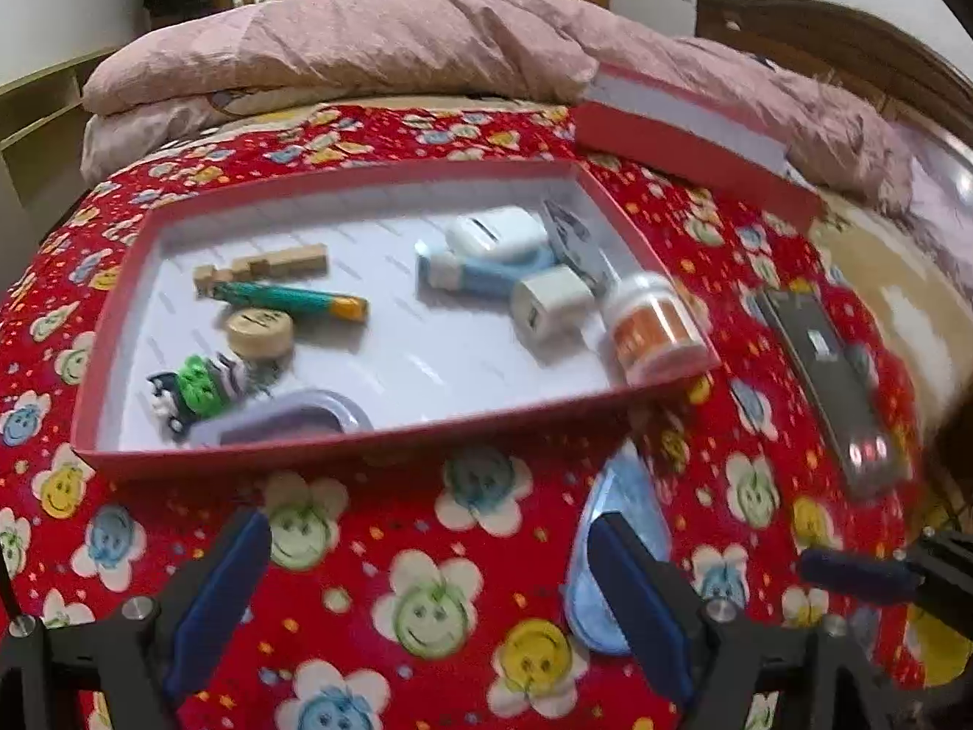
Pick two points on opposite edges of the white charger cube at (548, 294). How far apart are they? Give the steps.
Physical size ≈ 3.0 cm
Opposite edges: (541, 272), (561, 333)
Size in pixels = √((561 - 541)² + (333 - 272)²) = 64 px
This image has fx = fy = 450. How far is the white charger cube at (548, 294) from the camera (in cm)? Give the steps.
Distance = focal length × physical size / size in pixels = 450 × 3.0 / 64 = 21.1 cm
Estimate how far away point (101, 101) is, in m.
0.50
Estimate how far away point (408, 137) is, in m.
0.41
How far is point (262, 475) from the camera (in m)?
0.17
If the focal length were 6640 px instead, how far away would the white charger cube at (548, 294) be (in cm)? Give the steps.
Distance = focal length × physical size / size in pixels = 6640 × 3.0 / 64 = 311.2 cm
